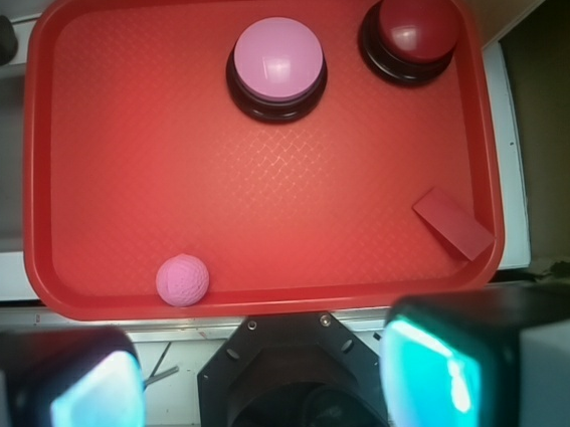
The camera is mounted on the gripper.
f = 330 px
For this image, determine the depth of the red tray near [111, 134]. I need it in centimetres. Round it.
The camera is 29 cm from the red tray near [111, 134].
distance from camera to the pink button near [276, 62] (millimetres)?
The camera is 269 mm from the pink button near [276, 62].
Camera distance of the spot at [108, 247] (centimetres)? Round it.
28 cm.
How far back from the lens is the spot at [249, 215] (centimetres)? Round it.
About 29 cm.
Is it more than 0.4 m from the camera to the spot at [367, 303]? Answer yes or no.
No.
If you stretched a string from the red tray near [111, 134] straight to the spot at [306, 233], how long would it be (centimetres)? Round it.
I'd say 20 cm.
